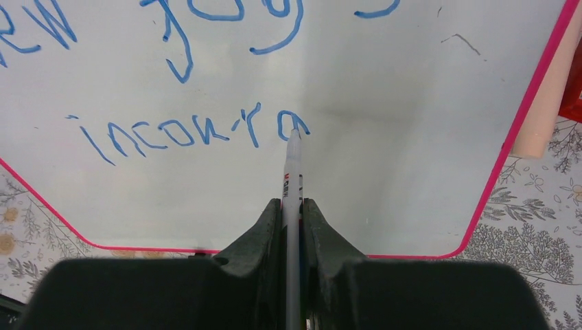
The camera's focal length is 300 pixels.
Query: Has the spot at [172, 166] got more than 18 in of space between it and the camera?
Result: nope
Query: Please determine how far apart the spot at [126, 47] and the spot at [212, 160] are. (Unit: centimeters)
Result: Around 9.6 cm, point to point.
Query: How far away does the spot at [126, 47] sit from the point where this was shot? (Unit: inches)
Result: 7.2 in.
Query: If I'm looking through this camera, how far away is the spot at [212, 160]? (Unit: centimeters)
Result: Depth: 23.6 cm.
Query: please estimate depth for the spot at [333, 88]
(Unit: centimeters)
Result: The depth is 18.3 cm.
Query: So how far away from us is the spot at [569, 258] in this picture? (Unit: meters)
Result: Estimated at 0.302 m.
